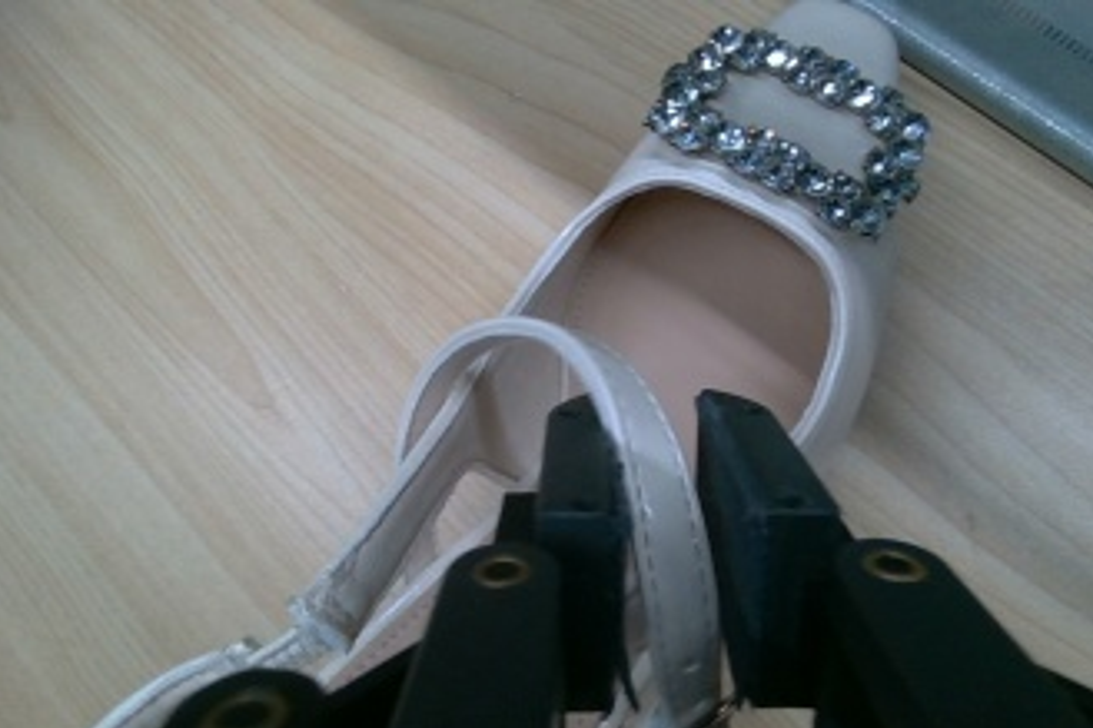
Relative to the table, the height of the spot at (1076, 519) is 0 mm.
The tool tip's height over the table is 72 mm.
